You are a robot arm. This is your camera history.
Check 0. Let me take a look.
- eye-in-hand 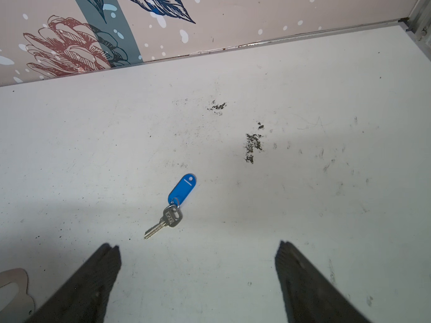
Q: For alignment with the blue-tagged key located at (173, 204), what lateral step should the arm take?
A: 2.9 centimeters to the left
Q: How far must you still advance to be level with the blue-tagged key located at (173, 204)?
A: 15.2 centimeters
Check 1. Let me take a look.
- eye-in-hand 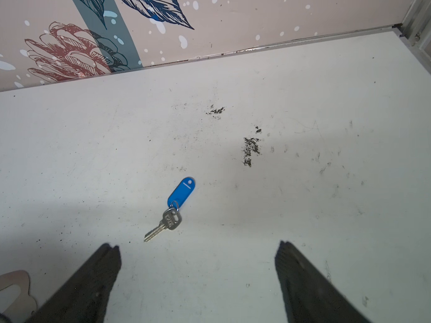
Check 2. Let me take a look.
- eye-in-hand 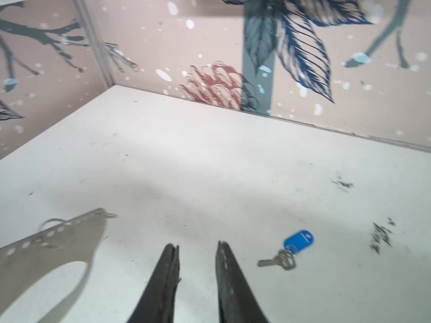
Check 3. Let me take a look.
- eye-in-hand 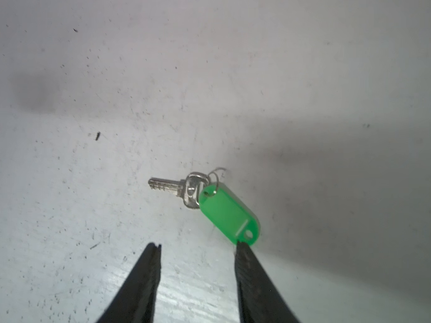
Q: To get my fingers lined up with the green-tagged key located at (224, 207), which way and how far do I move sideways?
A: 2.1 centimeters to the right
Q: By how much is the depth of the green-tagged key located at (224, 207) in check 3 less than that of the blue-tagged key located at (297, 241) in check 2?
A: 16.7 centimeters
